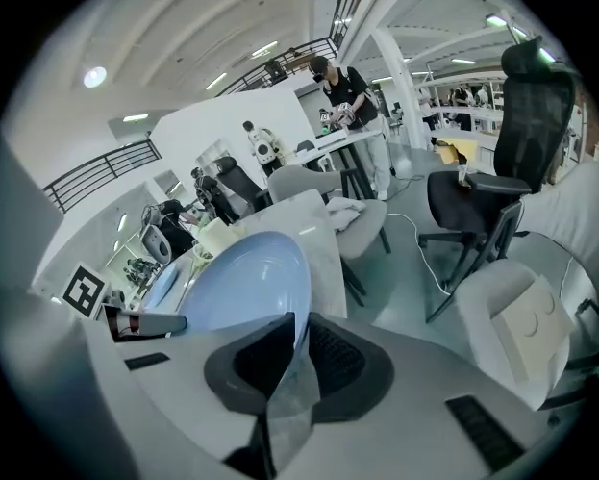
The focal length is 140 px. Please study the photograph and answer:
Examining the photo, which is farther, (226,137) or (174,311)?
(226,137)

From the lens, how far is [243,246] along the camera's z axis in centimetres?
20.1

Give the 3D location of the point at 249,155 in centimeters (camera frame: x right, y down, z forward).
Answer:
(-120.2, -203.5, 311.7)

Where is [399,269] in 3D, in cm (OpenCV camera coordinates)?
(66.3, 19.6, 83.7)

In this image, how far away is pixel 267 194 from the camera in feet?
4.263

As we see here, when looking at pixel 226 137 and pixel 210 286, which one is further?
pixel 226 137

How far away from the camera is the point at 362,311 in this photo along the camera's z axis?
773 millimetres

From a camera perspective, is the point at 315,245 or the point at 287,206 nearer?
the point at 315,245

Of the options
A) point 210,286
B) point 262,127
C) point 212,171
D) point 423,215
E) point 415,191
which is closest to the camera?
point 210,286

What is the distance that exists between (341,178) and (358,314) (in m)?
0.820

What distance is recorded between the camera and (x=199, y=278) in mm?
194

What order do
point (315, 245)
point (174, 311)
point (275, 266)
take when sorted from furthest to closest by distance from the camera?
point (174, 311) > point (315, 245) > point (275, 266)

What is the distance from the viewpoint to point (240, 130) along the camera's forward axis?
109.26 inches

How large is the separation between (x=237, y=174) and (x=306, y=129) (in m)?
2.374

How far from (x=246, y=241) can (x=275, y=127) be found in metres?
3.669

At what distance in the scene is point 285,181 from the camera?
78.3cm

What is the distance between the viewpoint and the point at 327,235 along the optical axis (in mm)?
256

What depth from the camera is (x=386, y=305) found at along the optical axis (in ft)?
2.396

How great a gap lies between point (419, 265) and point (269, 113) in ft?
12.434

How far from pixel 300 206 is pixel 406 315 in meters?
0.810

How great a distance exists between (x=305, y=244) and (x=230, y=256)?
0.425 ft

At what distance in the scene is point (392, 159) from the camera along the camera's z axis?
210.8cm

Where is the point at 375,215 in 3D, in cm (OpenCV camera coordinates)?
(37.7, -12.1, 66.7)
